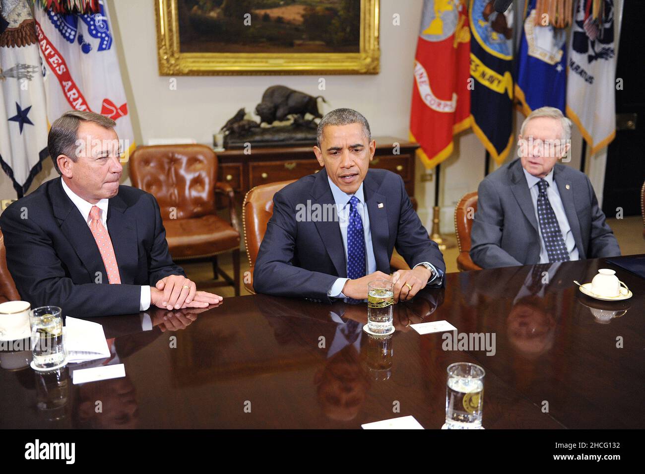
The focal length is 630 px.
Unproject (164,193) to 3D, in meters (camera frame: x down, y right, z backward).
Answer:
(-0.30, -1.10, -4.40)

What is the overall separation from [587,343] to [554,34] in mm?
4377

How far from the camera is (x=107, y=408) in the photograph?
135cm

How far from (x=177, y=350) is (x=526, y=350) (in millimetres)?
910

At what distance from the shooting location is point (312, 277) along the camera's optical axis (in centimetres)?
206

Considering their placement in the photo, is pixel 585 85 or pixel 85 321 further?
pixel 585 85

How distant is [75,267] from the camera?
220 cm

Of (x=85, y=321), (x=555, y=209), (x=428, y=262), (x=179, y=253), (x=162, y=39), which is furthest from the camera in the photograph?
(x=162, y=39)

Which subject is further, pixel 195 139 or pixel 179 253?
pixel 195 139

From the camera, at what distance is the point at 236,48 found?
16.4 feet

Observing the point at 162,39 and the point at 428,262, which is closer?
the point at 428,262

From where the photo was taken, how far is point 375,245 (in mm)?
2531

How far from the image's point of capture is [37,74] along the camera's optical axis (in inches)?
167

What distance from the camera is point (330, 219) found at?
2.46 metres

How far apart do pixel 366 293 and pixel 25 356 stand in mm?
988

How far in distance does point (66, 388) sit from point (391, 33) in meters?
4.65

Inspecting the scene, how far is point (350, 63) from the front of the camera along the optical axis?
5.30 meters

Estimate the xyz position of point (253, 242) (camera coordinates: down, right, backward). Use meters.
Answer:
(0.02, -0.29, -2.65)

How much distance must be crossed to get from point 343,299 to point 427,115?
3640 mm

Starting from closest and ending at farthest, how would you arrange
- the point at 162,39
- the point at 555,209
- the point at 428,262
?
the point at 428,262 < the point at 555,209 < the point at 162,39

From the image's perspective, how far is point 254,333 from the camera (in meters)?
1.77

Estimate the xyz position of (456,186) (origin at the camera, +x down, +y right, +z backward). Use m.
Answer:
(-0.48, 1.26, -5.94)

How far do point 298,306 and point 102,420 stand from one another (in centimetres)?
80
